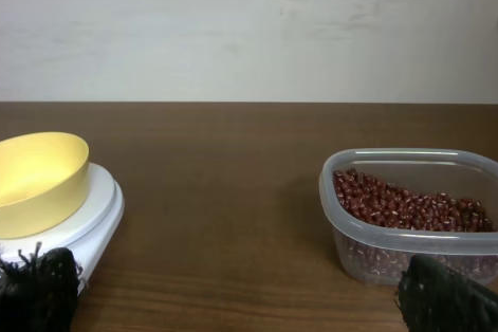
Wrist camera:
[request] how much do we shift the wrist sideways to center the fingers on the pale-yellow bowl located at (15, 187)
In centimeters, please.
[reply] 23.1 centimetres to the left
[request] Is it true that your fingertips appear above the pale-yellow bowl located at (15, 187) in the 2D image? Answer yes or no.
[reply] No
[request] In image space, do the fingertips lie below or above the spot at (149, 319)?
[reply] Above
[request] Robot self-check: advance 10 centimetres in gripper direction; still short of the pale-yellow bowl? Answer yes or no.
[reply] Yes
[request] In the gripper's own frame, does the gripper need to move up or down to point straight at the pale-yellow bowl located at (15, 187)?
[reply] Down
